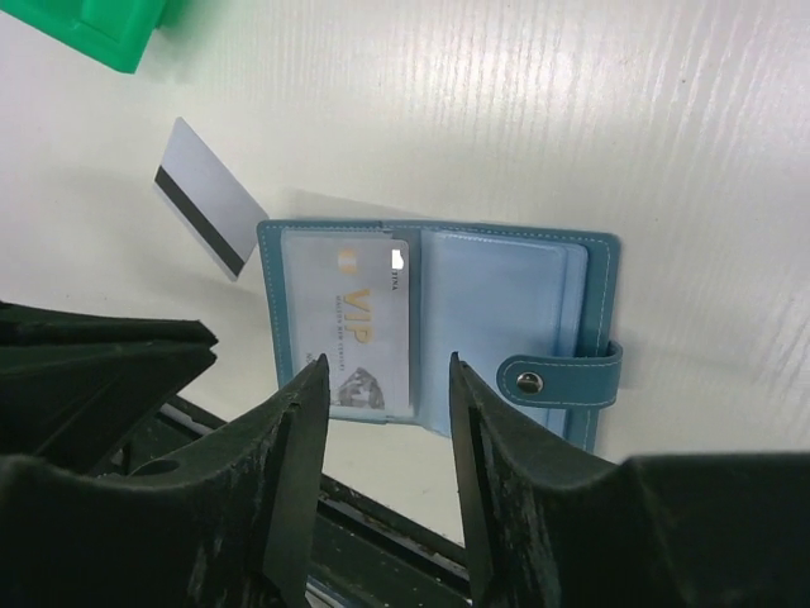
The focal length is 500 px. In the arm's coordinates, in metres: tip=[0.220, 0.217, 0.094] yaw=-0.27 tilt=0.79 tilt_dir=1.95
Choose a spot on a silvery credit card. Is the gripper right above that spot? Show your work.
Silvery credit card: at (347, 284)
Spot straight below the gripper: (483, 312)
Offset right in the picture ≈ -0.058 m
Offset up in the picture ≈ 0.009 m
Picture right, in the arm's axes = (cos(yaw), sin(yaw)) = (cos(-0.27), sin(-0.27)) = (0.964, -0.267)
Picture up, in the arm's axes = (-sin(yaw), cos(yaw)) = (0.267, 0.964)
Move = offset right · picture right + offset up · picture up = -0.058 · (0.964, -0.267) + 0.009 · (0.267, 0.964) = (-0.054, 0.024) m
Goal = tip + move = (0.220, 0.217) + (-0.054, 0.024) = (0.166, 0.241) m
Distance to move = √((-0.054)² + 0.024²) = 0.059 m
Lined up (within 0.02 m)? 0.059 ≥ 0.02, so no
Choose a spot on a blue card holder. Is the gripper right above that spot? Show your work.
Blue card holder: at (515, 298)
Spot straight below the gripper: (483, 312)
Offset right in the picture ≈ 0.013 m
Offset up in the picture ≈ 0.008 m
Picture right, in the arm's axes = (cos(yaw), sin(yaw)) = (cos(-0.27), sin(-0.27)) = (0.964, -0.267)
Picture up, in the arm's axes = (-sin(yaw), cos(yaw)) = (0.267, 0.964)
Move = offset right · picture right + offset up · picture up = 0.013 · (0.964, -0.267) + 0.008 · (0.267, 0.964) = (0.015, 0.004) m
Goal = tip + move = (0.220, 0.217) + (0.015, 0.004) = (0.235, 0.221) m
Distance to move = √(0.015² + 0.004²) = 0.016 m
Lined up (within 0.02 m)? 0.016 < 0.02, so yes
